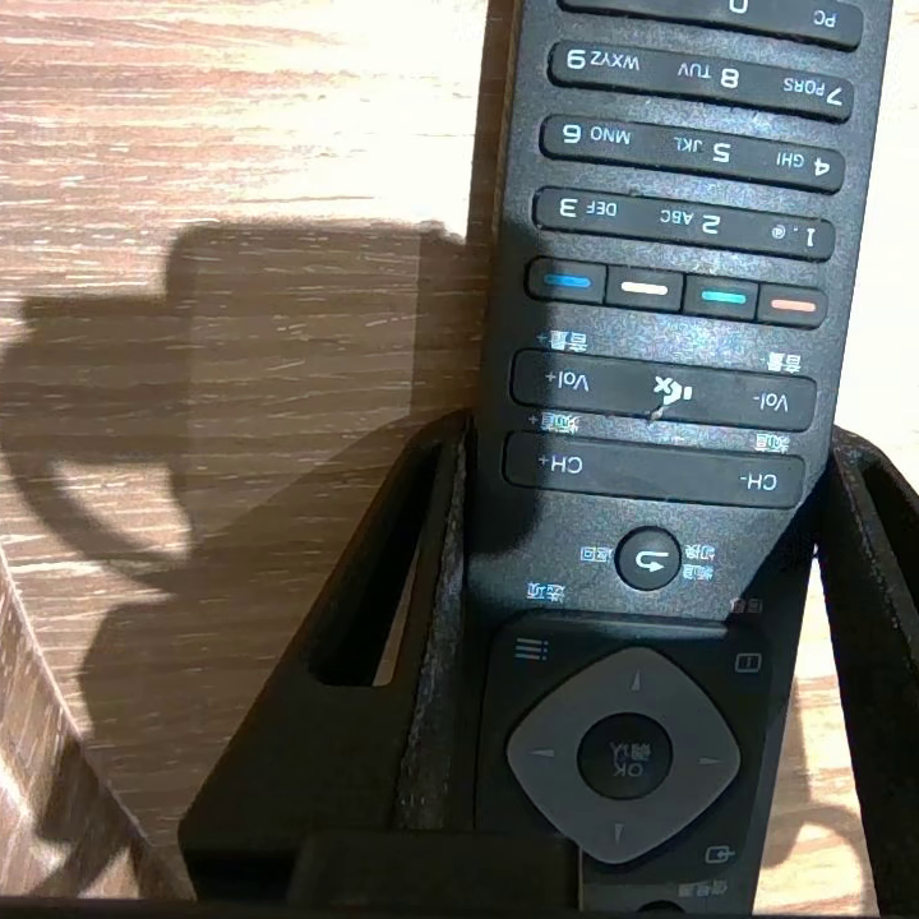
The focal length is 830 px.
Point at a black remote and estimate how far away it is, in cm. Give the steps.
Pixel: (691, 129)
Edges: (477, 422), (823, 464)
Size in the image = sqrt((823 - 477)**2 + (464 - 422)**2) = 349 px
Actual size ~ 4.1 cm
Distance from the camera = focal length * actual size / size in the image = 830 * 4.1 / 349 = 9.8 cm
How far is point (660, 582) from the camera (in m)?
0.098
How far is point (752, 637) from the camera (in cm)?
10.0
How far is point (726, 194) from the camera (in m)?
0.094
